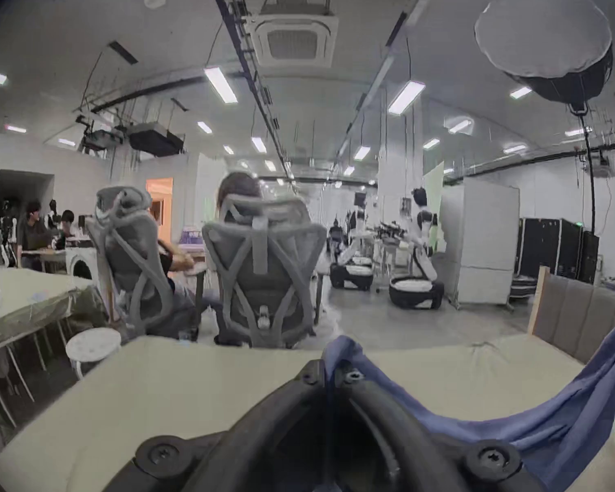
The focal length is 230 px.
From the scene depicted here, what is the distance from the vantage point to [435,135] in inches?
235.42

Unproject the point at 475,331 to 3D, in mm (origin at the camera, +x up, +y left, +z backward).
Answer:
(-864, -1725, -1859)

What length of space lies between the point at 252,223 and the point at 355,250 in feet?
9.611

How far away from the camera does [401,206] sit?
17.435 ft

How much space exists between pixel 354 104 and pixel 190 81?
4.644 m

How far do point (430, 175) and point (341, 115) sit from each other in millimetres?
4521

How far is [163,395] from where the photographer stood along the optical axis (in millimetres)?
492

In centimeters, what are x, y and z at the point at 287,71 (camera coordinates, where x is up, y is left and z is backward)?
(453.0, 60.9, -497.5)

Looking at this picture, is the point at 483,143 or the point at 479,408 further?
the point at 483,143

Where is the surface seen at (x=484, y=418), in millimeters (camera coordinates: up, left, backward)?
(-465, -474, -380)

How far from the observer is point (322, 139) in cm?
809.8

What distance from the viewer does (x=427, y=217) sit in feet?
8.287

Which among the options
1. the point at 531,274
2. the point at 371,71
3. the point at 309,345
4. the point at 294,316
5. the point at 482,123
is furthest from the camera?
the point at 482,123

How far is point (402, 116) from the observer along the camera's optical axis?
17.217 feet

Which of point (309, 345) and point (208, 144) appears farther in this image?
point (208, 144)

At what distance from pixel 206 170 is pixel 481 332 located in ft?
24.081

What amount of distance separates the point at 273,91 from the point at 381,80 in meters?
3.321

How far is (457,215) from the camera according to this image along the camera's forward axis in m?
2.754

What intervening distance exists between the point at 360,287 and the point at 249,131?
238.93 inches

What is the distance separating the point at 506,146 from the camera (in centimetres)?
559.2

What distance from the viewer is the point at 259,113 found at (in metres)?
6.219

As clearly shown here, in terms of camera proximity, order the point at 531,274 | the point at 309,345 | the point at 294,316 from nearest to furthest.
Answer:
the point at 294,316 < the point at 309,345 < the point at 531,274

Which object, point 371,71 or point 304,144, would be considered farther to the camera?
point 304,144
